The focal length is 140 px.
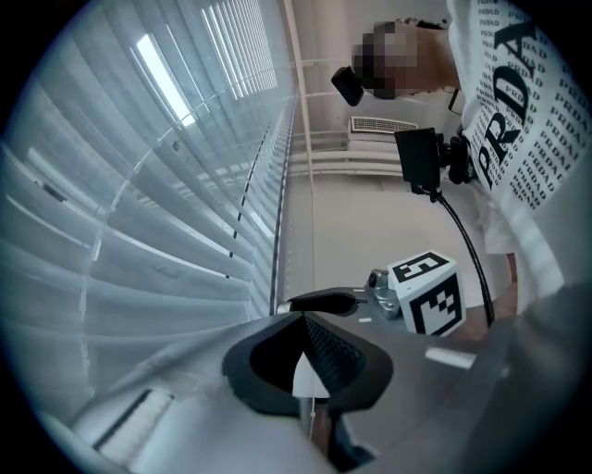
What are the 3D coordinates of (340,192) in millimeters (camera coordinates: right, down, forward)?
(638, -657, 1935)

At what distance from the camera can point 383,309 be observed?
11.5 centimetres

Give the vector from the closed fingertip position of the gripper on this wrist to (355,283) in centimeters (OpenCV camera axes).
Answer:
(62.4, 45.2, 129.1)

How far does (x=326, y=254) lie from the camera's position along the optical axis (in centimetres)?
157.9

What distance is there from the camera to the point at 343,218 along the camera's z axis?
173.8 cm

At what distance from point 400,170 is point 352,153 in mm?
709

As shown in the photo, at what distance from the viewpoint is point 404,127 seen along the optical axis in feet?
4.291

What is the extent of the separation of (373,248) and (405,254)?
426 mm

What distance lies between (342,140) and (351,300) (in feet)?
7.296

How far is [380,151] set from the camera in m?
1.524

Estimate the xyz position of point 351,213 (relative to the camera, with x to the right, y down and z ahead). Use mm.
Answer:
(723, -312, 1757)

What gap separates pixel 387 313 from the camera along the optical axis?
0.359ft

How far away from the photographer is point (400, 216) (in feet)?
5.382

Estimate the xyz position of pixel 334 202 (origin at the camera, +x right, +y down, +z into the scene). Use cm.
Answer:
(51.8, -48.3, 187.1)

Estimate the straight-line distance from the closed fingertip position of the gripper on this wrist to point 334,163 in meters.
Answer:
1.929

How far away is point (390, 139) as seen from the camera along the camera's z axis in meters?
1.410

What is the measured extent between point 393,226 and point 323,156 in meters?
1.276

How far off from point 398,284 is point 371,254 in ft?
5.225

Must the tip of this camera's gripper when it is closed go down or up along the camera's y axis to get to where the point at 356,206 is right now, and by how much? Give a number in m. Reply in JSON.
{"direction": "up", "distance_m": 0.463}

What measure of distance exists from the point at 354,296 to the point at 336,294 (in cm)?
2.5

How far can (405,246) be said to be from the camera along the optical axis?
1462mm
